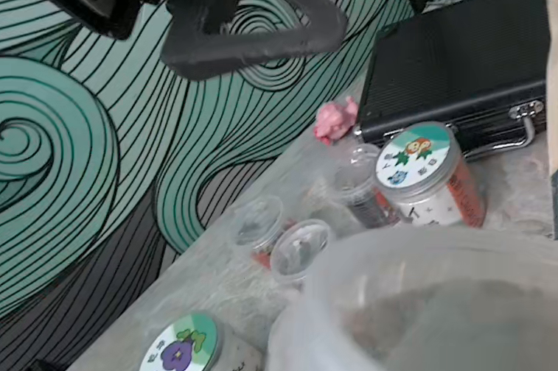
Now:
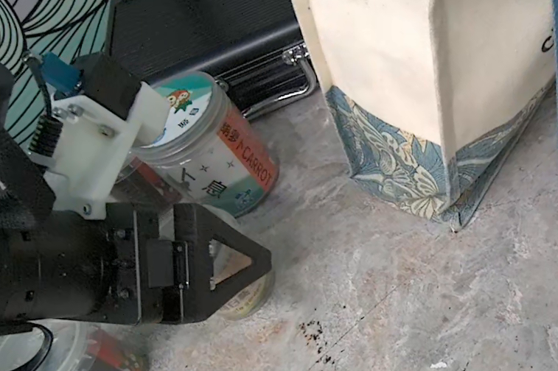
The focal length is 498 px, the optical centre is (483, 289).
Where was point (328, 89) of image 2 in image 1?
[555, 169]
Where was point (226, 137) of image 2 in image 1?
[452, 186]
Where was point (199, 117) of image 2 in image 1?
[436, 168]
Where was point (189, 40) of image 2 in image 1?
[434, 85]
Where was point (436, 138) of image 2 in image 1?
out of view
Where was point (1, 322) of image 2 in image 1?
moved
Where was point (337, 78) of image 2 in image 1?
out of view
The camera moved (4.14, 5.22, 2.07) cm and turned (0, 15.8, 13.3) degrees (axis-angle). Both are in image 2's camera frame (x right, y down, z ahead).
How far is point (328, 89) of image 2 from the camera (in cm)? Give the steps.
Match in image 1: (555, 169)
Lens distortion: small, but non-square pixels can throw off triangulation
Estimated depth ≈ 35.2 cm
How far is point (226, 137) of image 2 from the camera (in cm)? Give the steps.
Match in image 1: (452, 186)
Lens distortion: small, but non-square pixels can throw off triangulation
Estimated depth ≈ 41.8 cm
